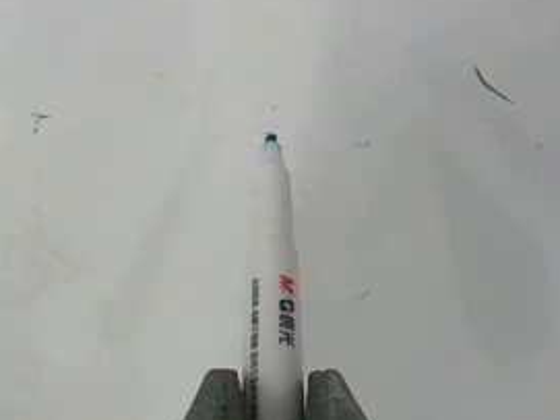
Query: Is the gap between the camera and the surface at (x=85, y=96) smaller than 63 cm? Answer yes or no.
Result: Yes.
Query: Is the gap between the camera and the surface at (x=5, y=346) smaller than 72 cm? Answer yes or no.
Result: Yes.
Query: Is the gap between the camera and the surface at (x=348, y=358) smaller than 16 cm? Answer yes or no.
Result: No.
